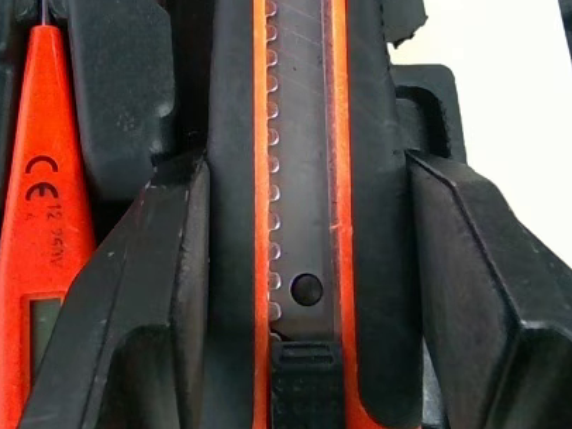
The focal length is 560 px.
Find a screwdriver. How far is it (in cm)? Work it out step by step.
Location: (45, 247)
Endpoints: (6, 205), (89, 216)
Size in the image = √((89 − 6)² + (216 − 205)²) = 84 px
Real size ≈ 1.4 cm
Distance from the camera = focal length × real size / size in the image = 560 × 1.4 / 84 = 9.3 cm
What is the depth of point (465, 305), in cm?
6.6
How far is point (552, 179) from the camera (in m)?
0.137
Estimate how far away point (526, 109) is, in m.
0.140
